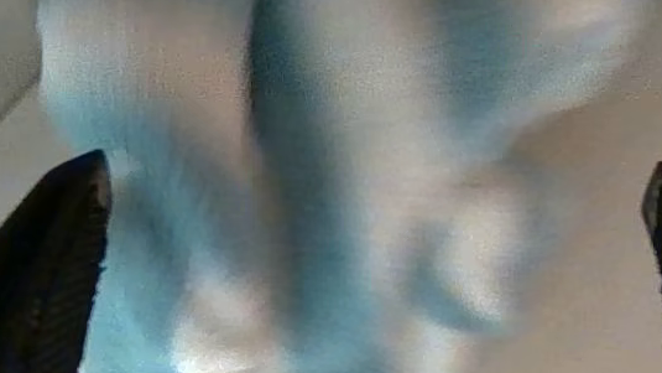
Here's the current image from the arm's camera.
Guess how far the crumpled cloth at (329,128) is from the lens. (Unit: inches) The camera is 7.9 in from the crumpled cloth at (329,128).
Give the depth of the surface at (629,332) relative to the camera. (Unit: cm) 31.5 cm from the camera.
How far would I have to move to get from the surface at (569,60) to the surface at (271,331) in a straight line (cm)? Roughly 11.1 cm in a straight line.
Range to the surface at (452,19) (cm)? Its depth is about 20.2 cm.
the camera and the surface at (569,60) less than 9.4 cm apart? nope
